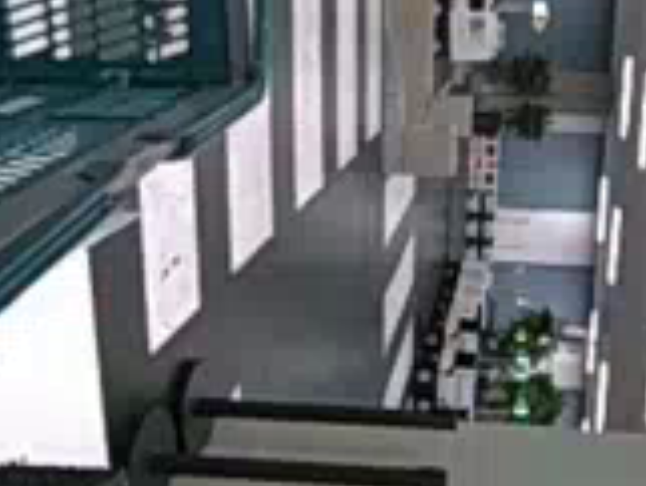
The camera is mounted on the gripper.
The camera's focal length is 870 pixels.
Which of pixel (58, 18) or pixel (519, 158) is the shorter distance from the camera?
pixel (58, 18)

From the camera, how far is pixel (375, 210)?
approx. 643 cm

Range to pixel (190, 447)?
approx. 295 cm

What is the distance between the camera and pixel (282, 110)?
approx. 390 cm

